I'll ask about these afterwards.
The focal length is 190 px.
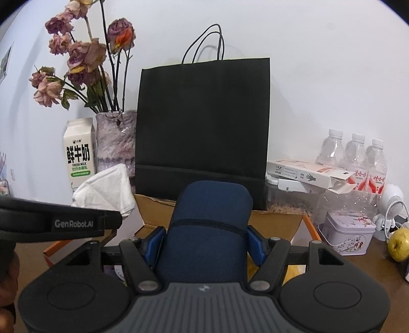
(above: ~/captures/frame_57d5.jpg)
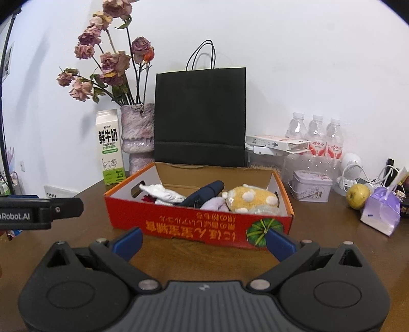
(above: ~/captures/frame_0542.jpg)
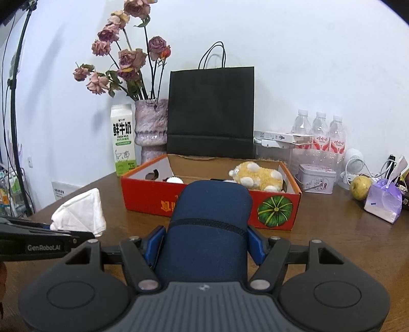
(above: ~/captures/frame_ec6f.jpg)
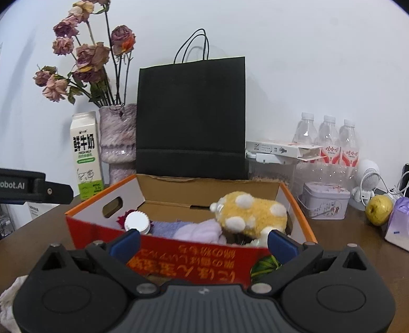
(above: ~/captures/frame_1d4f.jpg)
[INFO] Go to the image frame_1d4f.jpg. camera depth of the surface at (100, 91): 425 mm
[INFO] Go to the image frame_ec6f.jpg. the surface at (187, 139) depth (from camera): 538 mm
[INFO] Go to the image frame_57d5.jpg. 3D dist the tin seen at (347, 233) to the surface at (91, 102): 590 mm
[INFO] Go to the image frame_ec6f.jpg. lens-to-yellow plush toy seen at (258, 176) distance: 345 mm
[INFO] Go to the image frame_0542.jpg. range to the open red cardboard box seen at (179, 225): 300 mm
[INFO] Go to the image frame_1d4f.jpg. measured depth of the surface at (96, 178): 462 mm
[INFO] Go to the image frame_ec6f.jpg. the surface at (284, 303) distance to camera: 45 mm
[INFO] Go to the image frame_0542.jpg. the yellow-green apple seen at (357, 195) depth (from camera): 366 mm
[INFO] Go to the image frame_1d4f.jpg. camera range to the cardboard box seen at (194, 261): 191 mm
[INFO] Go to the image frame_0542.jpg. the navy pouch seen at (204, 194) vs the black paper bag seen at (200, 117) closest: the navy pouch
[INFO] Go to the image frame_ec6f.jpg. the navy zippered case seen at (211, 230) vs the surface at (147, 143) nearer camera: the navy zippered case seen at (211, 230)
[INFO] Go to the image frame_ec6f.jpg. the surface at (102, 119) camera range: 725 mm
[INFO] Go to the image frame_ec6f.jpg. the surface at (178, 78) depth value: 491 mm
